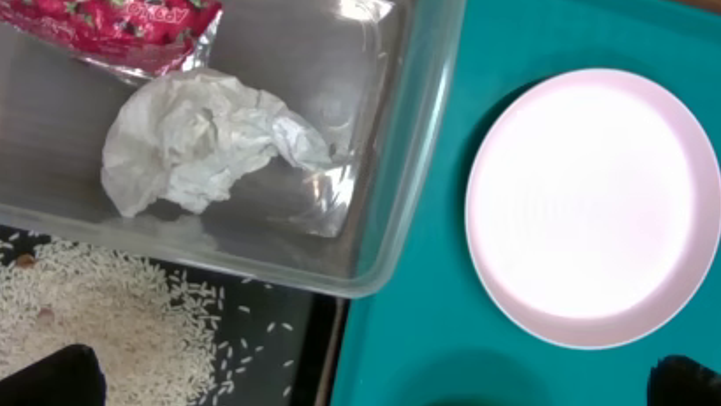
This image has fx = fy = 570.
* **the point at column 447, row 398 to the point at column 109, row 50 depth separation:** 7.1 centimeters
* **the point at column 419, row 366 depth (from camera):** 38.7 centimeters
* **the point at column 282, row 294 ↔ the point at column 447, row 398 distance:** 13.3 centimeters
* **measured depth of the point at column 688, row 276:** 39.2 centimeters
